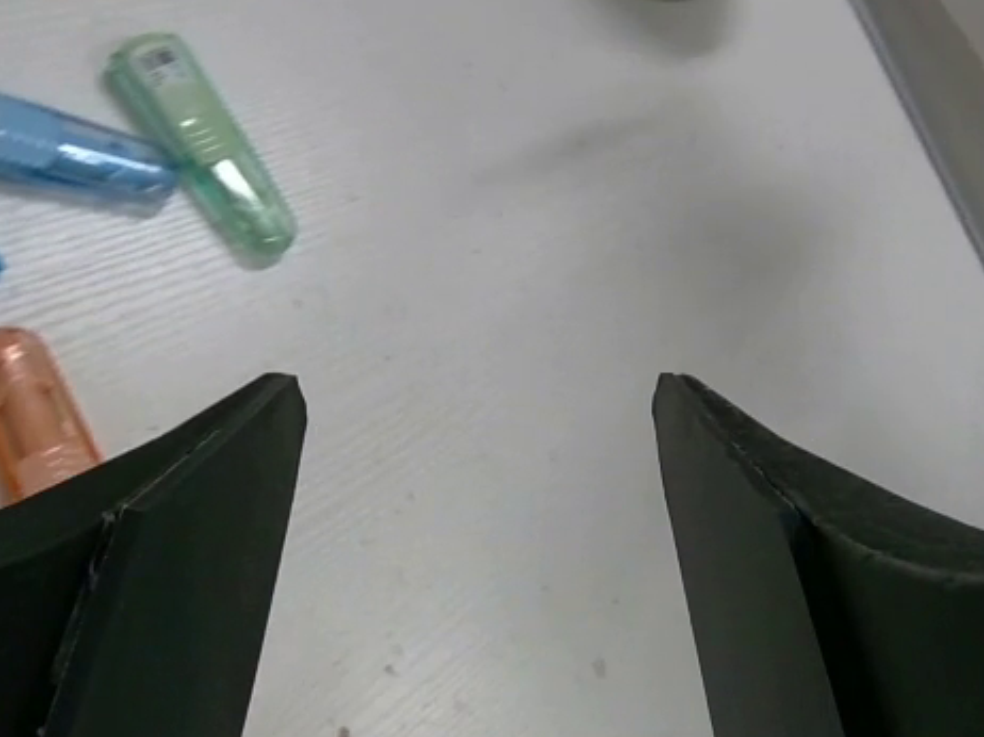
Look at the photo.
1. Which is horizontally closer to the image's left edge, the blue marker located at <9, 135> or the green marker located at <205, 175>?
The blue marker
2. Viewing the camera frame through a mirror by mistake, on which side of the gripper would the blue marker located at <9, 135> seem to be, left or right?
Right
3. Would a gripper entering from the left border of the photo reach the green marker located at <205, 175> sooner than one entering from the right border?
Yes
